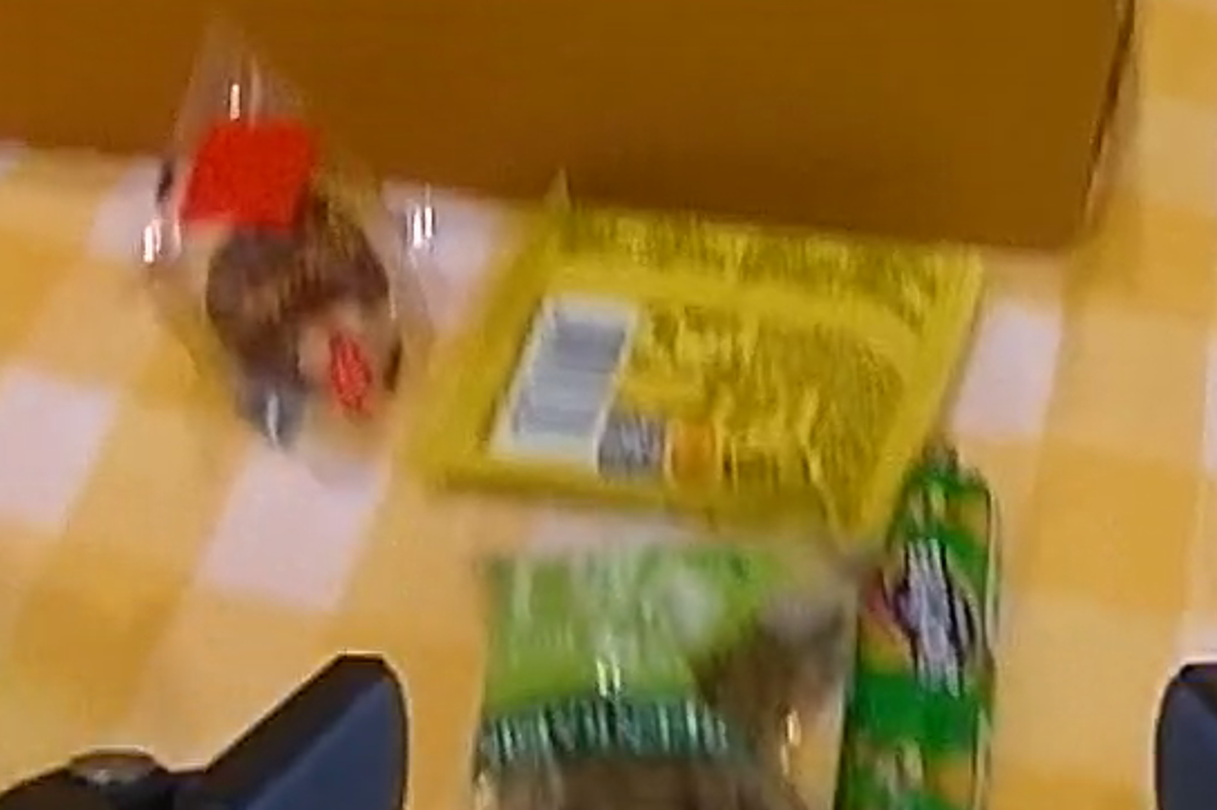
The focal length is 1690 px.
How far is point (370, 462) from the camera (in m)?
0.295
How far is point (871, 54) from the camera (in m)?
0.295
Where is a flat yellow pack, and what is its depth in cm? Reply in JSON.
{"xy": [714, 365], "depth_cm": 29.1}
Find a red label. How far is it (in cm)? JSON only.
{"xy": [289, 276], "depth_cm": 28.1}
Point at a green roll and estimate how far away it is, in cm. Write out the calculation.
Pixel: (927, 712)
Edge pixels: (841, 712), (993, 726)
Size in pixels = sqrt((993 - 841)^2 + (726 - 712)^2) = 153 px
Actual size ≈ 2.3 cm
Depth = focal length * actual size / size in pixels = 1690 * 2.3 / 153 = 25.4 cm
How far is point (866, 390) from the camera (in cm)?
28.9
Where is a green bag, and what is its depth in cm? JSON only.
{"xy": [647, 735], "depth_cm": 22.7}
